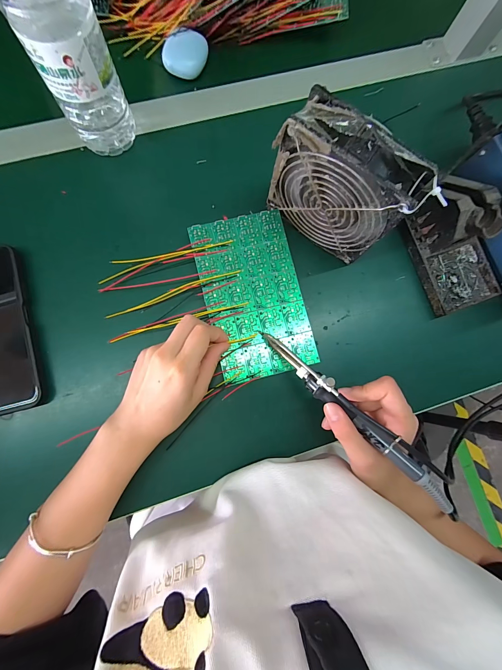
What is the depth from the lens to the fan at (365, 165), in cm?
27.5
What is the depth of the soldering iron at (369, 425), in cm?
25.3
